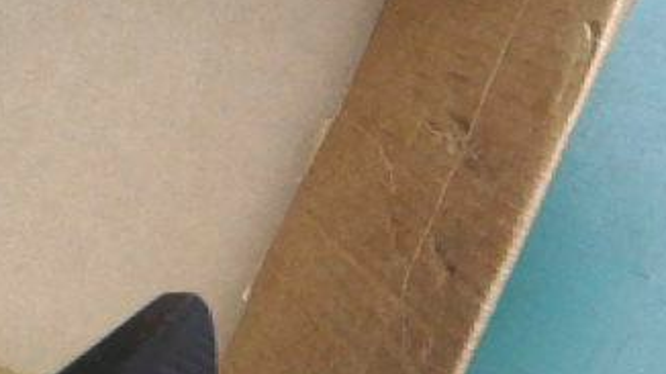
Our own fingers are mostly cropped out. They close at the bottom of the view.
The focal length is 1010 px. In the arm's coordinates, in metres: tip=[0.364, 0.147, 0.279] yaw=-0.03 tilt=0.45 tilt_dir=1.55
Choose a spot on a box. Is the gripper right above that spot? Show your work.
Box: at (186, 19)
Where the gripper would land: (483, 264)
Gap right in the picture ≈ -0.092 m
Gap up in the picture ≈ 0.074 m
Picture right, in the arm's axes = (cos(yaw), sin(yaw)) = (cos(-0.03), sin(-0.03)) = (1.000, -0.030)
Picture up, in the arm's axes = (-sin(yaw), cos(yaw)) = (0.030, 1.000)
Move = gap right × picture right + gap up × picture up = -0.092 × (1.000, -0.030) + 0.074 × (0.030, 1.000) = (-0.090, 0.077) m
Target = tip + move = (0.364, 0.147) + (-0.090, 0.077) = (0.274, 0.224) m
Length of the move = √((-0.090)² + 0.077²) = 0.118 m
Lined up (within 0.02 m)? 0.118 ≥ 0.02, so no
